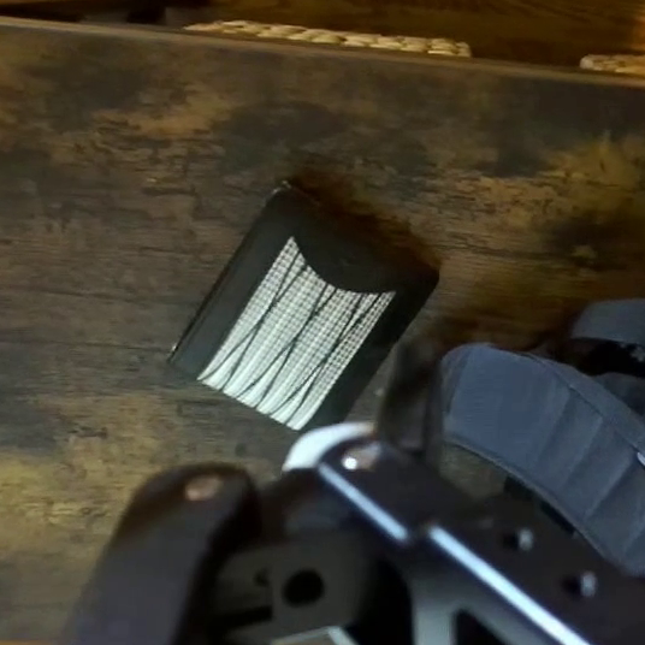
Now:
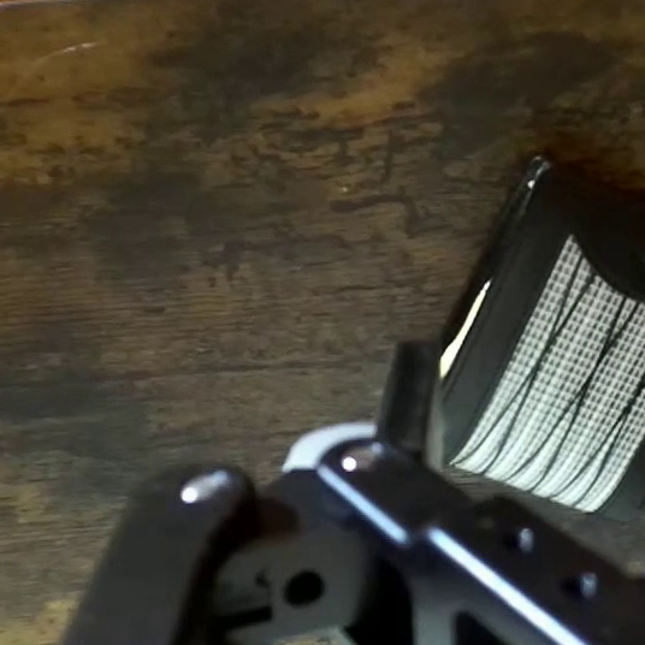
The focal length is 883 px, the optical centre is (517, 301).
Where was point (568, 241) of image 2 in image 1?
[290, 240]
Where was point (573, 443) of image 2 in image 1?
[284, 377]
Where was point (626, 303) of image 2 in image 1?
[327, 288]
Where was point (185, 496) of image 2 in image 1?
on the gripper
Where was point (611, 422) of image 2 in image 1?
[312, 367]
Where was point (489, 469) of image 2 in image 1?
[224, 387]
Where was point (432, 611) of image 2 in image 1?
on the gripper
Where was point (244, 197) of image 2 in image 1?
[81, 174]
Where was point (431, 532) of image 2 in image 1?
on the gripper
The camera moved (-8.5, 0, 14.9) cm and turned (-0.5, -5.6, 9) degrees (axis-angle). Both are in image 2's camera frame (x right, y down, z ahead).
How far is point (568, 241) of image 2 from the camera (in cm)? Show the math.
Same point in image 1: (290, 240)
Lens distortion: small
Corrected for the turn = (290, 240) rotated by (0.5, 5.6, -9) degrees = (372, 262)
Disparity in x = 372 - 568 = -196 px
Pixels from centre = 372 - 517 = -145 px
Depth = (focal length · move right - pixels from centre · move ahead) / disparity = (883 · (-8.5) - (-145) · 14.9) / (-196) = (-7505.5 - (-2160.5)) / (-196) = -5345 / (-196) = 27.3 cm
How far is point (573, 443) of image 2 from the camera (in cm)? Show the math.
Same point in image 1: (284, 377)
Lens distortion: small
Corrected for the turn = (284, 377) rotated by (0.5, 5.6, -9) degrees = (388, 396)
Disparity in x = 388 - 573 = -185 px
Pixels from centre = 388 - 517 = -129 px
Depth = (focal length · move right - pixels from centre · move ahead) / disparity = (883 · (-8.5) - (-129) · 14.9) / (-185) = (-7505.5 - (-1922.1)) / (-185) = -5583.4 / (-185) = 30.2 cm
